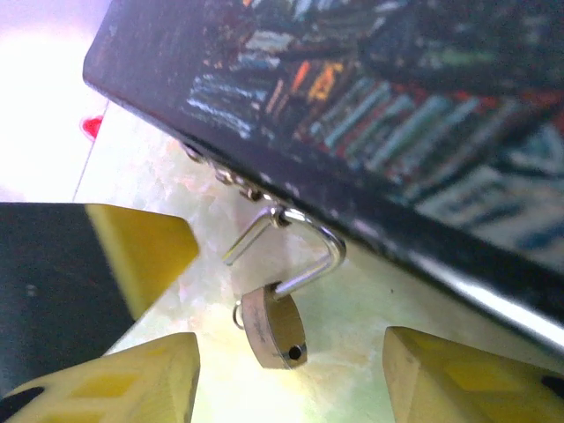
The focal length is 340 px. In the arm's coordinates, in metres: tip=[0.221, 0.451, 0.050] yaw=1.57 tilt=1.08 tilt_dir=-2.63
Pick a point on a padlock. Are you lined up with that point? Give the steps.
Padlock: at (273, 325)
Spot straight below the gripper: (363, 350)
Gap right in the image ≈ -0.025 m
Gap up in the image ≈ 0.009 m
Image right, in the arm's axes = (cos(yaw), sin(yaw)) = (cos(1.57), sin(1.57)) = (0.001, 1.000)
Image up, in the arm's axes = (-sin(yaw), cos(yaw)) = (-1.000, 0.001)
Move = gap right × image right + gap up × image up = -0.025 × (0.001, 1.000) + 0.009 × (-1.000, 0.001) = (-0.009, -0.025) m
Goal = tip + move = (0.221, 0.451) + (-0.009, -0.025) = (0.212, 0.426) m
Length of the move = √((-0.009)² + (-0.025)²) = 0.027 m
Lined up (within 0.02 m)? 0.027 ≥ 0.02, so no
